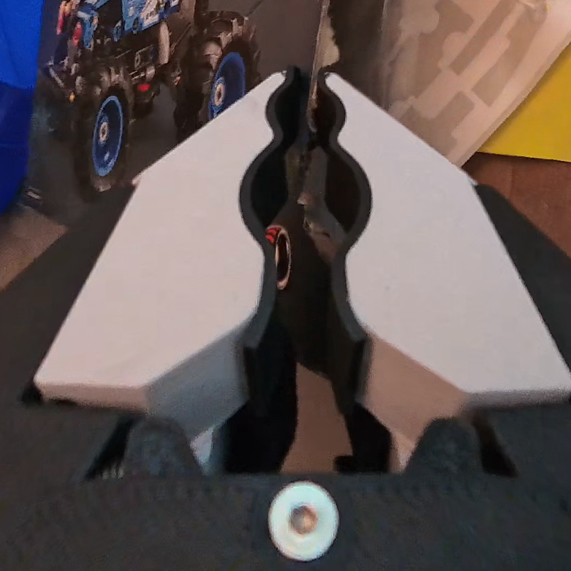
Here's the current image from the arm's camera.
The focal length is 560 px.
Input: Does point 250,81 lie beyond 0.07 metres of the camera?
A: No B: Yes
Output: B
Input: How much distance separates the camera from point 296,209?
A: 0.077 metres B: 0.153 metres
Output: B
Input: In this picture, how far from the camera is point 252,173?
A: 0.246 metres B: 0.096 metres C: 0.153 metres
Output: B
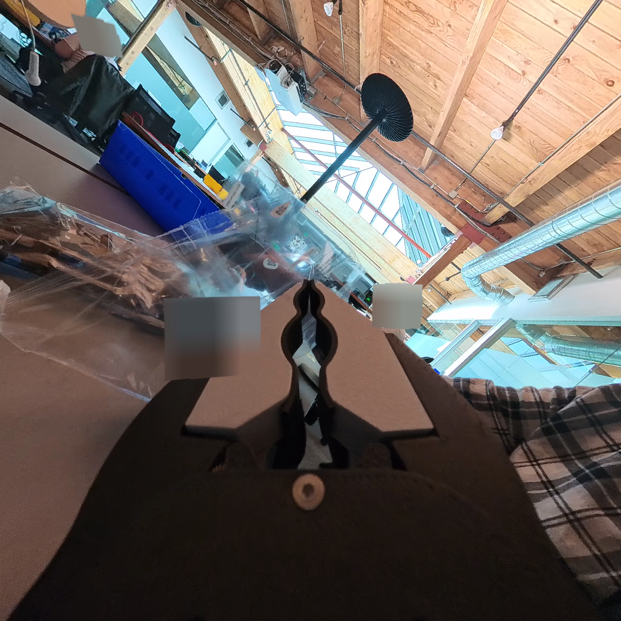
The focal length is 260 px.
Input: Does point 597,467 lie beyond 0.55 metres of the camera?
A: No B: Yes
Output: A
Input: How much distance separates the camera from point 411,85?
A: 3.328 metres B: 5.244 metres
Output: A
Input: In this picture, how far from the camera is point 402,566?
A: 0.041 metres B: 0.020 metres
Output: A
